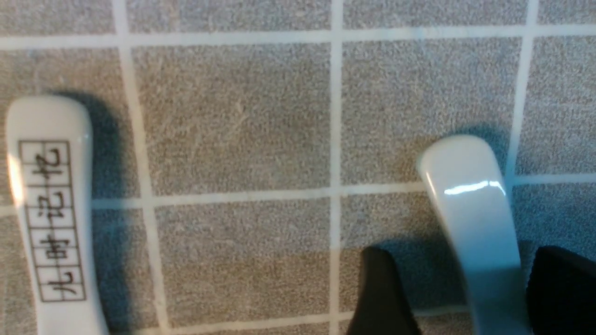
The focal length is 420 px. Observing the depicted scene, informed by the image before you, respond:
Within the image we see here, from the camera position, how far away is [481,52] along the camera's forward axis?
0.100 m

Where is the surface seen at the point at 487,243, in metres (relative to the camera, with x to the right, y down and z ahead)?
(0.046, 0.017, 0.104)

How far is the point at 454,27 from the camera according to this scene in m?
0.098

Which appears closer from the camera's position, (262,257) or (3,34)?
(3,34)

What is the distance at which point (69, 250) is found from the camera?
0.318 ft

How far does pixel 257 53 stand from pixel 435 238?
0.068 meters

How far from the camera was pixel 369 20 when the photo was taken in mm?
95

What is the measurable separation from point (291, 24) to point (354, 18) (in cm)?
1.4

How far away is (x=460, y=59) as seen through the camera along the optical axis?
0.328ft

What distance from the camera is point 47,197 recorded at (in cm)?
9.3

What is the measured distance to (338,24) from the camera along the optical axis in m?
0.095

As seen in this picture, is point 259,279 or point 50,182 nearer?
point 50,182

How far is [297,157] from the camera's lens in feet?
0.339

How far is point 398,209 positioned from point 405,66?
0.037 meters

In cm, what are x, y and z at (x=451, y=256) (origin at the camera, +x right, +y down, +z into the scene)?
(4.2, 2.3, 11.7)

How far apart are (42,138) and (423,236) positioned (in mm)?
94

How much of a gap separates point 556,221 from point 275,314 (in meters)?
0.082

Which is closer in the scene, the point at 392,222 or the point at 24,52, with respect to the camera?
the point at 24,52

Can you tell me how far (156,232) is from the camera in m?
0.105

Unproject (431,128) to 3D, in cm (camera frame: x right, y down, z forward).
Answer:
(3.3, -1.1, 10.5)
